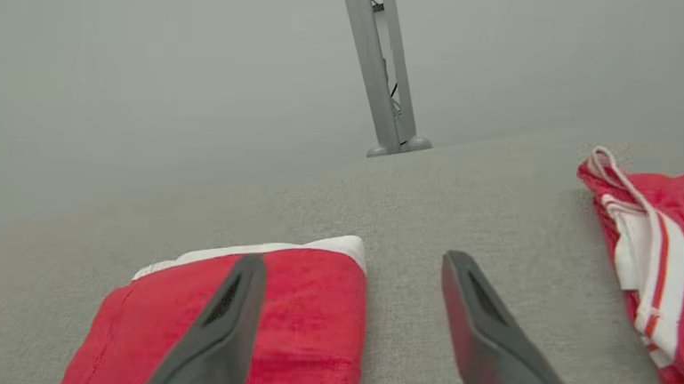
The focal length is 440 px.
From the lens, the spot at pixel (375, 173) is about 40.6 centimeters away.
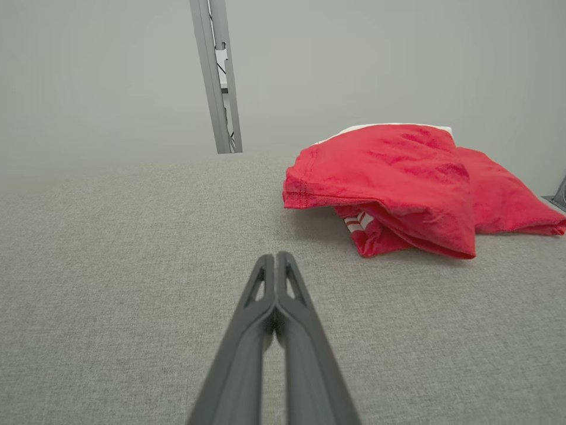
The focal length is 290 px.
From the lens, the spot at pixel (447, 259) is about 24.6 centimeters away.
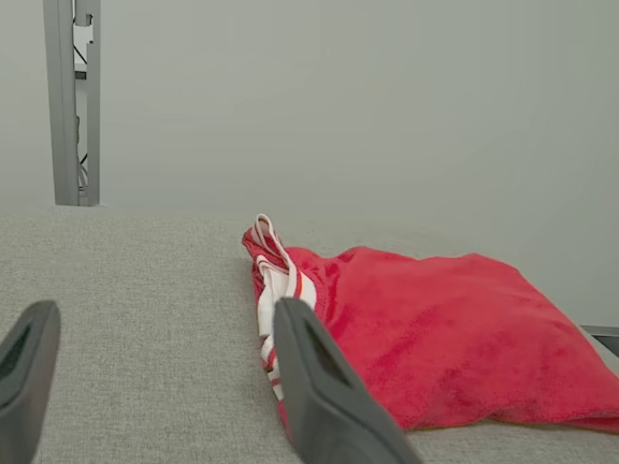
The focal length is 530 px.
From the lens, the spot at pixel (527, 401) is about 31.6 centimeters away.
